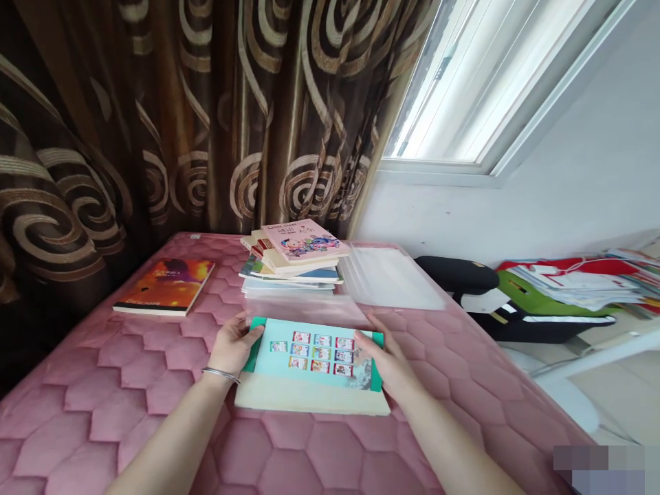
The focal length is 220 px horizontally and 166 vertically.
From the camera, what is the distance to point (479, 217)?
1.131 m

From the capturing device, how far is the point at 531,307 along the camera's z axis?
131.5 centimetres

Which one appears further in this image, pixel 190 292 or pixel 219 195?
pixel 219 195

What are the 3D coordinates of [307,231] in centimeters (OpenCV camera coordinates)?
(-6.3, -5.6, 57.0)

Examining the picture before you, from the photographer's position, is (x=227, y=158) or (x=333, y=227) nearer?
(x=227, y=158)

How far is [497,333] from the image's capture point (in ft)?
5.631

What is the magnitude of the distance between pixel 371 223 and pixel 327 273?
59.2cm

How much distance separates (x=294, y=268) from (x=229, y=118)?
1.807ft

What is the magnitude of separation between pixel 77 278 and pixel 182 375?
11.52 inches

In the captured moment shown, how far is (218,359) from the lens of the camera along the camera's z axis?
277mm

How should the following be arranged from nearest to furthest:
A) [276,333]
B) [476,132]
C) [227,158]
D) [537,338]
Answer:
[276,333] < [227,158] < [476,132] < [537,338]

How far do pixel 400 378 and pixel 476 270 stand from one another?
35.06 inches

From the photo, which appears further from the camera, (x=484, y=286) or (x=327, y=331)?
(x=484, y=286)

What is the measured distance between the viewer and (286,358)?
329mm

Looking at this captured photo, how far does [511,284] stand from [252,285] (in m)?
1.380

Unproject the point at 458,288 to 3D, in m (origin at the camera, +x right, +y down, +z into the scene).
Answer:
(0.492, 0.223, 1.034)

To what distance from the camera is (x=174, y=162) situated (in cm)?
50.8

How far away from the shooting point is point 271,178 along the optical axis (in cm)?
66.6

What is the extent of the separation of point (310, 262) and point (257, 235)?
0.618ft

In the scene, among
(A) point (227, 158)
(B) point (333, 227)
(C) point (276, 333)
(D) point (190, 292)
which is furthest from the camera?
(B) point (333, 227)

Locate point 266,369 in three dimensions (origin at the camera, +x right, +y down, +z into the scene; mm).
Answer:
(-97, 248, 317)

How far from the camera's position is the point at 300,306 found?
464 mm

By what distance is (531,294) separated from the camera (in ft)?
4.324
